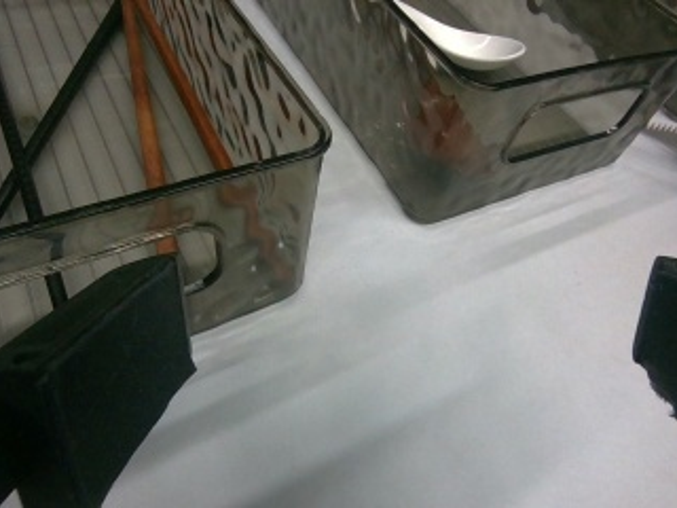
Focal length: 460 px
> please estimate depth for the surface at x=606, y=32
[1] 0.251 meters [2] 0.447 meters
[1]
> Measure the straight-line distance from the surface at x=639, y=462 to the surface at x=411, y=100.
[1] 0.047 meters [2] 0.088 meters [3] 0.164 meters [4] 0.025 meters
[3]
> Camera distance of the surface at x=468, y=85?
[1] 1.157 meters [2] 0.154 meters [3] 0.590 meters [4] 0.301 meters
[2]
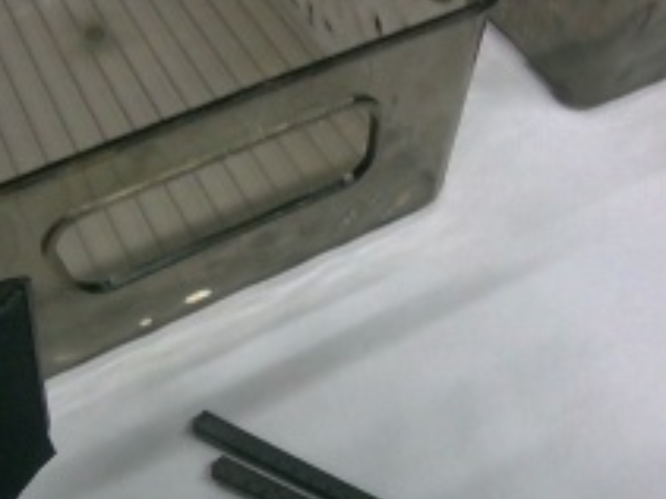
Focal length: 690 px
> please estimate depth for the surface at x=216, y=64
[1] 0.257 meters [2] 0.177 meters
[1]
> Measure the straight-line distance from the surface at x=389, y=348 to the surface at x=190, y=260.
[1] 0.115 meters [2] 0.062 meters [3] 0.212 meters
[2]
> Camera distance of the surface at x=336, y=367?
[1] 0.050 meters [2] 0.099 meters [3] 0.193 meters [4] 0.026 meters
[3]
